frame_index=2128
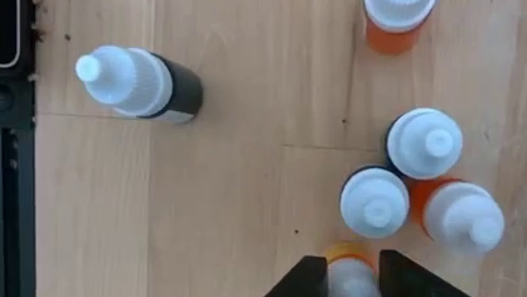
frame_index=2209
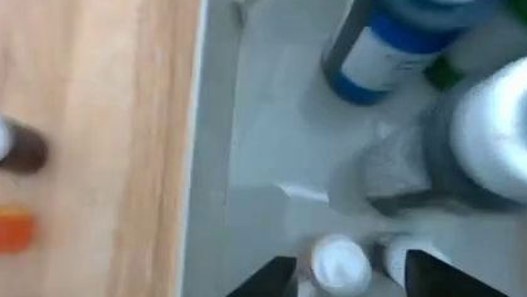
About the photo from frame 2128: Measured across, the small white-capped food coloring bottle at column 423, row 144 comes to 1.8cm.
